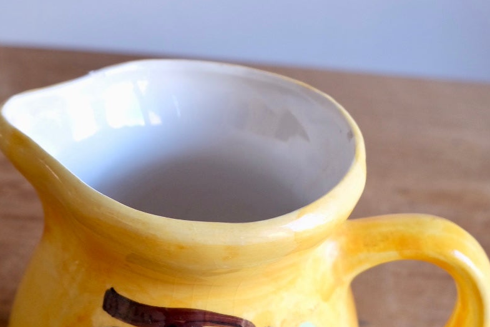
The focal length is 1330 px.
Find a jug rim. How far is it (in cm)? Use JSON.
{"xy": [183, 231], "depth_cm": 39.8}
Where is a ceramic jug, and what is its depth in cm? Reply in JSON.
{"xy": [204, 295], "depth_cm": 42.4}
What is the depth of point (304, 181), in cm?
47.5
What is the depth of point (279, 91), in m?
0.49
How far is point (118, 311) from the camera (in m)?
0.43
